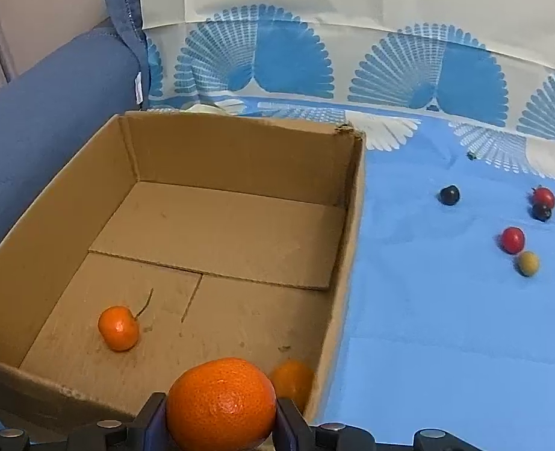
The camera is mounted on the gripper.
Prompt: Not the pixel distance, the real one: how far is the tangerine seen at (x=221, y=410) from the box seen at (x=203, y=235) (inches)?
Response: The estimated distance from the box seen at (x=203, y=235) to the tangerine seen at (x=221, y=410) is 14.9 in.

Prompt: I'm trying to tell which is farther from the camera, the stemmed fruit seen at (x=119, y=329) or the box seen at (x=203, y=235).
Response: Of the two, the stemmed fruit seen at (x=119, y=329) and the box seen at (x=203, y=235), the farther is the box.

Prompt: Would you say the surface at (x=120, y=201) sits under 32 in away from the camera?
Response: Yes

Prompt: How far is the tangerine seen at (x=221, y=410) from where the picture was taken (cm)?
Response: The tangerine seen at (x=221, y=410) sits 11.6 cm from the camera.

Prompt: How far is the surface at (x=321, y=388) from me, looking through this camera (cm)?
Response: The distance from the camera to the surface at (x=321, y=388) is 23.7 cm.

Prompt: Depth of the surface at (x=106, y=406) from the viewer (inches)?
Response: Measured from the camera, the surface at (x=106, y=406) is 8.9 in away.

